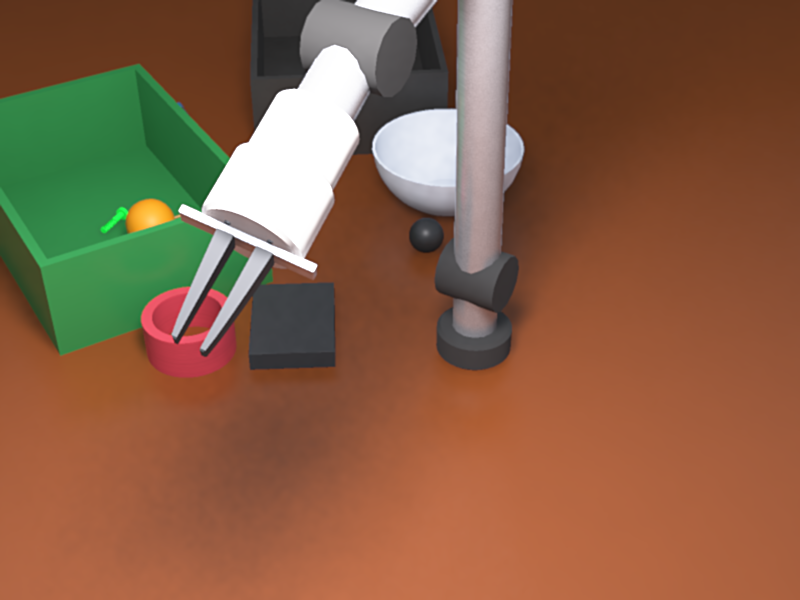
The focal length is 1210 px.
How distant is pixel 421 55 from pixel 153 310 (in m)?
0.739

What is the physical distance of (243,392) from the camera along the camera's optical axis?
1.281 m

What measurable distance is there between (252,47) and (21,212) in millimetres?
382

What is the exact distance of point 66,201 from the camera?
61.67 inches

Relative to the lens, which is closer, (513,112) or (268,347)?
(268,347)

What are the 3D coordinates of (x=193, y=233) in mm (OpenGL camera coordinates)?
(-228, 73, -1335)

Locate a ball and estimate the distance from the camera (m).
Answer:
(426, 235), 1.452 m

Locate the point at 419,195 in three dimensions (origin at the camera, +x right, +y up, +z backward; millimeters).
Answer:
(24, 127, -1478)

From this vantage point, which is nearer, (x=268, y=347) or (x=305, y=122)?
(x=305, y=122)

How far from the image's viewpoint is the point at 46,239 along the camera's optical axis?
149.9cm

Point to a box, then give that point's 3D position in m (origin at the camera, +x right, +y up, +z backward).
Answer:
(292, 326), at (-0.118, -0.029, -1.332)

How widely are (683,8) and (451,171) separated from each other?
670 mm

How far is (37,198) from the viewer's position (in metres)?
1.572

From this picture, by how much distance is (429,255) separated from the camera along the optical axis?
147.7cm

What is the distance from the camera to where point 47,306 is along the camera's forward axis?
1.296 m

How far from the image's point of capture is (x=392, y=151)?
5.209 ft

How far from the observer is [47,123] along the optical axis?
1.582 meters

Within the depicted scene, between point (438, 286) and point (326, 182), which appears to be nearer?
point (326, 182)

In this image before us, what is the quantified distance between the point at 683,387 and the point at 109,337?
2.067 feet
